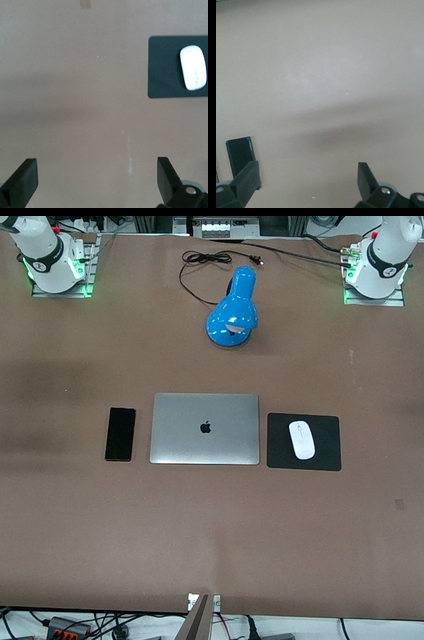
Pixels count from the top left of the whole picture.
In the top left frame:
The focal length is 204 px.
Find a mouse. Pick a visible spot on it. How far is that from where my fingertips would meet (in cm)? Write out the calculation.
Where the fingertips would meet: at (98, 161), depth ≈ 16.4 cm
Mouse: at (193, 67), depth ≈ 51.6 cm
Ahead = object depth - fingertip depth = 51.6 - 16.4 = 35.2 cm
Right of the fingertips ≈ 22.1 cm
Down from the fingertips ≈ -10.5 cm
Distance = √(ahead² + right² + down²) = √(35.2² + 22.1² + (-10.5)²) = 42.9 cm
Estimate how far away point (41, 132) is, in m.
0.558
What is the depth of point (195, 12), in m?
0.496
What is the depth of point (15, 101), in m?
0.535
